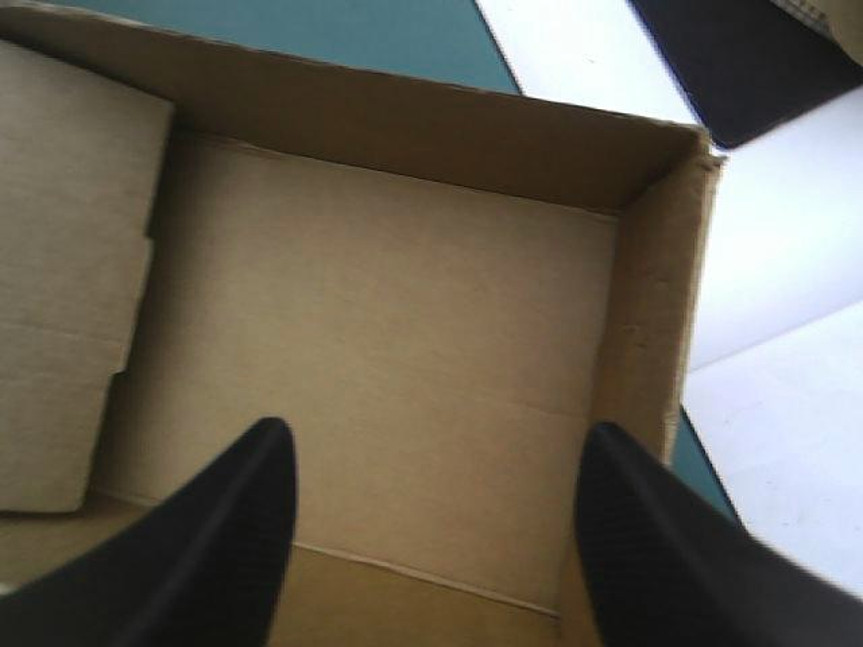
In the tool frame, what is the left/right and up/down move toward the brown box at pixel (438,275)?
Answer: Move 2 millimetres to the right and 29 millimetres down.
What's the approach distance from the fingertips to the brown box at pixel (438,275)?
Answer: Estimated 190 millimetres.
